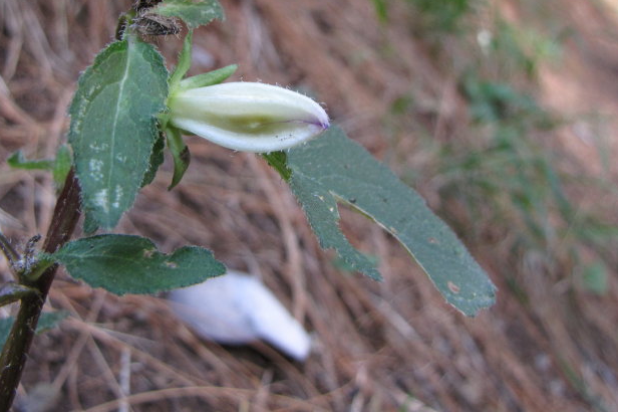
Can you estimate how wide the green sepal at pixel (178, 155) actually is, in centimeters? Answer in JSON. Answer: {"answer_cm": 0.3}
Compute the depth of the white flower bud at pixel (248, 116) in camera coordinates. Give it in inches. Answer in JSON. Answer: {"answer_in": 7.0}
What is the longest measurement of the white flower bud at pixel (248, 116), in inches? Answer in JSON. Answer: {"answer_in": 1.2}
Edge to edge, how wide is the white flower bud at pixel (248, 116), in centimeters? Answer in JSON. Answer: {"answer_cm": 1.3}
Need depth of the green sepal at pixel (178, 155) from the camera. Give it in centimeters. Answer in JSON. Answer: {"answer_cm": 18.4}
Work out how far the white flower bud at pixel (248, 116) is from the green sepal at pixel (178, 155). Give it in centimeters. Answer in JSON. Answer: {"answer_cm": 1.7}
